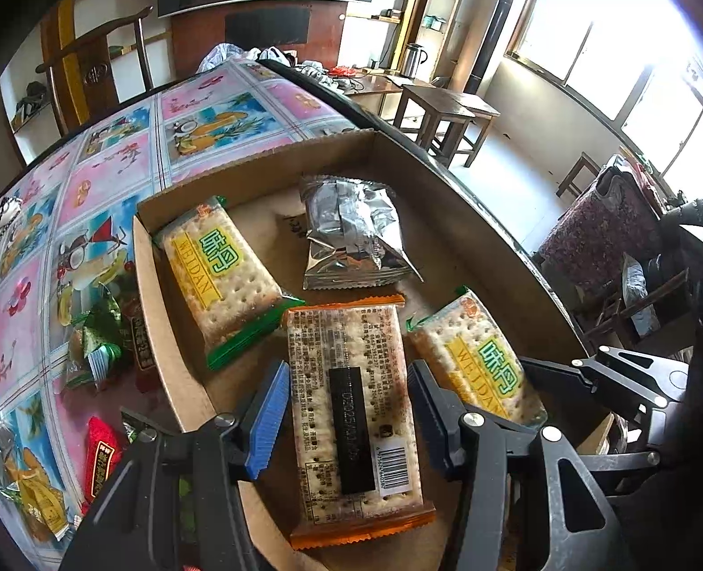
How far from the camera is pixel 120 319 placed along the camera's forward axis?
0.112 m

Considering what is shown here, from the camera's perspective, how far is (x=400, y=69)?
165.2cm

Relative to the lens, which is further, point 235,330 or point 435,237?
point 435,237

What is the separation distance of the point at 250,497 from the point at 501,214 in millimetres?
1779

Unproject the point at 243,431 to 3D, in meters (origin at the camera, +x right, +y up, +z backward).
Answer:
(-0.033, -0.044, -0.071)

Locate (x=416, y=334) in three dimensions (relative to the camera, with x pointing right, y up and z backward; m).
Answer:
(0.034, -0.026, -0.140)

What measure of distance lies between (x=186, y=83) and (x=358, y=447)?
581 mm

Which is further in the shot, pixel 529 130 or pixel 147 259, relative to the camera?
pixel 529 130

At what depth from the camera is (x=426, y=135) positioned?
123.3cm

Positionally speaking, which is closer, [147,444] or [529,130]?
[147,444]

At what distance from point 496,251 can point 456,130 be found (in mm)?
1486

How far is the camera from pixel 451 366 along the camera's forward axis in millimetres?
130

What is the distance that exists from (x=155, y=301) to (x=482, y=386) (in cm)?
18.2

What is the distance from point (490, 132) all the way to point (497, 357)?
291.0 cm

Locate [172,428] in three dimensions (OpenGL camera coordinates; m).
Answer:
(-0.100, -0.079, -0.114)

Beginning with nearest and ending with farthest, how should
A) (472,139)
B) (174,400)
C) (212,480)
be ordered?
(212,480) < (174,400) < (472,139)

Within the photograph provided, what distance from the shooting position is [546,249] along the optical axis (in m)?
1.216

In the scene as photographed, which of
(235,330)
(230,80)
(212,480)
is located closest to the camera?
(212,480)

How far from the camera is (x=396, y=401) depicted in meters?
0.118

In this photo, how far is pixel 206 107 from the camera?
283mm

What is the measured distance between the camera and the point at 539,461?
0.052 m

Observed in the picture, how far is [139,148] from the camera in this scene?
0.756 feet

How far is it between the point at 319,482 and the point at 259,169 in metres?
0.196
